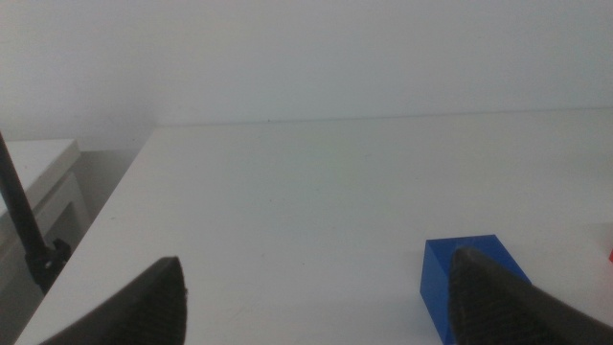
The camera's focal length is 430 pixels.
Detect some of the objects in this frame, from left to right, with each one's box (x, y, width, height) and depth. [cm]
- black metal pole: [0, 133, 47, 124], 41.8 cm
- white cabinet: [0, 140, 91, 205], 53.4 cm
- blue box: [420, 235, 111, 110], 29.8 cm

